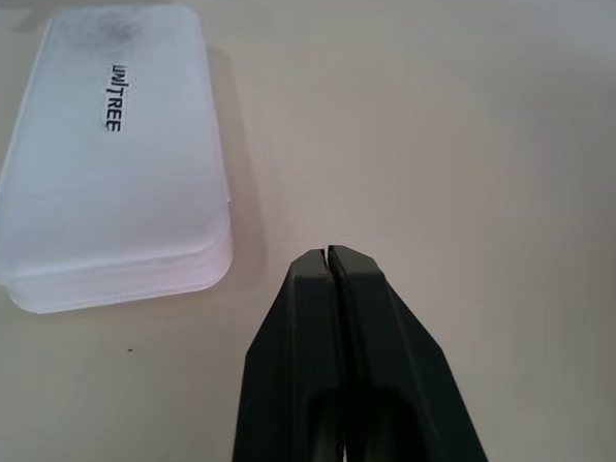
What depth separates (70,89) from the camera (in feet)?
0.476

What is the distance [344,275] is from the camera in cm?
7.4

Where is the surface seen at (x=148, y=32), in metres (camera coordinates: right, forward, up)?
(-0.068, 0.168, 0.084)

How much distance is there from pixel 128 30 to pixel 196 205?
9.9cm

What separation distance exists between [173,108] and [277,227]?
5.8 centimetres

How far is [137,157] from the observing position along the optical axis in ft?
0.429

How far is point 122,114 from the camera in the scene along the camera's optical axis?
14.1 cm

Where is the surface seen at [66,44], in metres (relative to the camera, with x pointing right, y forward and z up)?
(-0.097, 0.159, 0.075)

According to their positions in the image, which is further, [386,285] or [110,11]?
[110,11]

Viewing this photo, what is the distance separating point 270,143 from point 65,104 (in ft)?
0.255

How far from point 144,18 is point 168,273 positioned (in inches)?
4.82

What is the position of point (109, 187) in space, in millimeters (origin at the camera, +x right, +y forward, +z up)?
(-61, 123, 13)

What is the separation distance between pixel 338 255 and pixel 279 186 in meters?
0.082

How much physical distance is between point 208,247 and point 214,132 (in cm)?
4.8

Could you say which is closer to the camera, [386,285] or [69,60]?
[386,285]

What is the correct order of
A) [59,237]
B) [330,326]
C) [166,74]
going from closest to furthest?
1. [330,326]
2. [59,237]
3. [166,74]

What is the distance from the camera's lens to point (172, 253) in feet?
0.375

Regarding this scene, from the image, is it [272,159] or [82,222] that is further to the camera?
[272,159]

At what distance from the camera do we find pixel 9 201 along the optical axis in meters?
0.117

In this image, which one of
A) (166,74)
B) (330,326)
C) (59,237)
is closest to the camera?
(330,326)

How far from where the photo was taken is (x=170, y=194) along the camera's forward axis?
0.124 metres

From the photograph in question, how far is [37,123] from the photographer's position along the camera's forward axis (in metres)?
0.134

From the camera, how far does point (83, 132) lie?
0.134 metres
